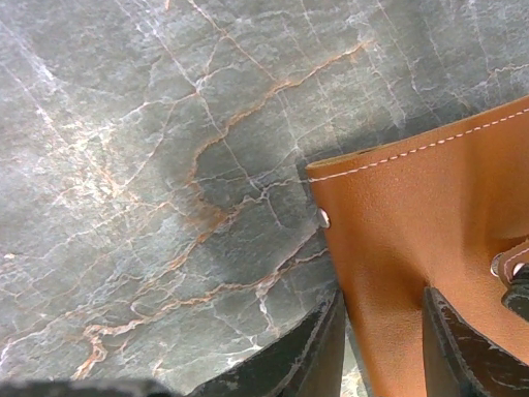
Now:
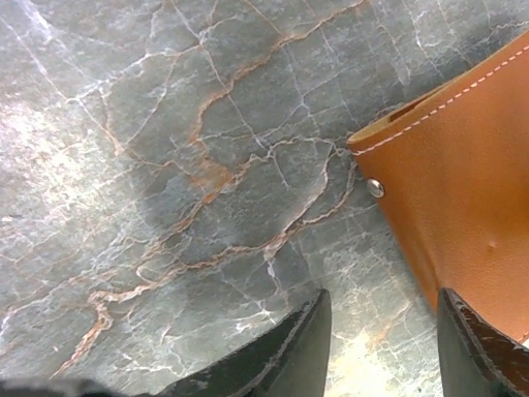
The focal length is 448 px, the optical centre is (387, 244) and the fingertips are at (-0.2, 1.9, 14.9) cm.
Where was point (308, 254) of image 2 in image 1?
[300, 292]
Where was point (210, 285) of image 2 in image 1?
[202, 321]
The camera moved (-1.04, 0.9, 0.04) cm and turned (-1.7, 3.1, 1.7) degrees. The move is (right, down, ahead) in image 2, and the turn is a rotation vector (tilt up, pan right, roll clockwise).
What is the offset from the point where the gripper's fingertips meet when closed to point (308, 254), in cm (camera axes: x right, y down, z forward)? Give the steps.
In image 1: (300, 292)
Lens distortion: small
Without the rotation = (300, 292) rotated by (1.7, -3.1, -1.7) degrees = (276, 282)
Parallax in x = 276 − 308 = -32 px
Pixels from centre = 276 − 387 = -111 px
Depth = (focal length × move right − pixels from centre × move ahead) / parallax = (448 × (-1.04) − (-111) × 0.04) / (-32) = (-465.92 − (-4.44)) / (-32) = -461.48 / (-32) = 14.4 cm
Right of the camera = (x − centre x) × depth / focal length = (308 − 387) × 14.4 / 448 = -2.5 cm
Down from the camera = (y − centre y) × depth / focal length = (254 − 244) × 14.4 / 448 = 0.3 cm
Offset = (right, down, depth) − fingertips = (-2.5, 0.3, 14.4) − (-0.2, 1.9, 14.9) = (-2.3, -1.6, -0.5) cm
Would closing now pinch that exact spot? maybe
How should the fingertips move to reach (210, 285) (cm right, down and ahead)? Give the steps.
In image 1: (202, 321)
Lens distortion: small
Without the rotation = (202, 321) rotated by (1.7, -3.1, -1.7) degrees = (176, 315)
Parallax in x = 176 − 210 = -34 px
Pixels from centre = 176 − 387 = -211 px
Depth = (focal length × move right − pixels from centre × move ahead) / parallax = (448 × (-1.04) − (-211) × 0.04) / (-34) = (-465.92 − (-8.44)) / (-34) = -457.48 / (-34) = 13.5 cm
Right of the camera = (x − centre x) × depth / focal length = (210 − 387) × 13.5 / 448 = -5.3 cm
Down from the camera = (y − centre y) × depth / focal length = (285 − 244) × 13.5 / 448 = 1.2 cm
Offset = (right, down, depth) − fingertips = (-5.3, 1.2, 13.5) − (-0.2, 1.9, 14.9) = (-5.1, -0.7, -1.4) cm
Would closing now pinch that exact spot? no
